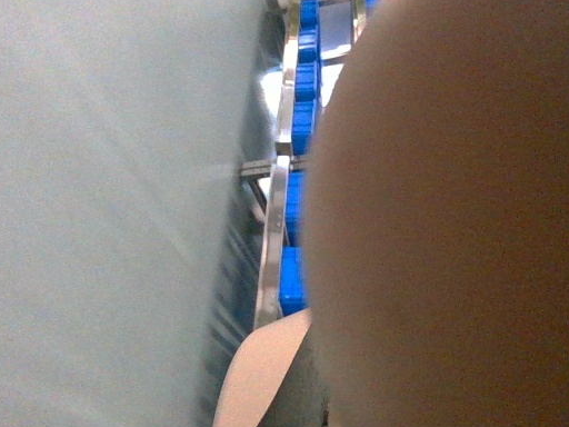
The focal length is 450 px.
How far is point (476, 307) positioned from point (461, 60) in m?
0.03

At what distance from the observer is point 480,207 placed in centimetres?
4.8

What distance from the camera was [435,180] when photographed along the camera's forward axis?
0.167 ft

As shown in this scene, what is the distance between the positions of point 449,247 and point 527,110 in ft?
0.06

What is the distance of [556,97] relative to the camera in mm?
44

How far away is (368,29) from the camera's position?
0.211ft

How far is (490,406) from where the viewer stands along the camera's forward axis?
0.05 m

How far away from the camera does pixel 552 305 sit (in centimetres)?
4.4

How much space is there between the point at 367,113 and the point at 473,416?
0.128 feet

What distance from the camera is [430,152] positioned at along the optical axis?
52 millimetres

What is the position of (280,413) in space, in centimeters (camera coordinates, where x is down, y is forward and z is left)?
(3.7, 8.3, 0.1)

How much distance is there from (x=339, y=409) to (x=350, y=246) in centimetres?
2.7

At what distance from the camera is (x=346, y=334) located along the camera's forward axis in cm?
6.2

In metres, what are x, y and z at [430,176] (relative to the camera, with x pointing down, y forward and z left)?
(-0.004, 0.051, -0.017)

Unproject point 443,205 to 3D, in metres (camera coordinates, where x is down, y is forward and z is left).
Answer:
(-0.001, 0.050, -0.018)

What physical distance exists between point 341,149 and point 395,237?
15 mm

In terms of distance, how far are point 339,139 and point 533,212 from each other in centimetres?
2.7

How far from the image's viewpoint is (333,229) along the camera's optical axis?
0.06 meters
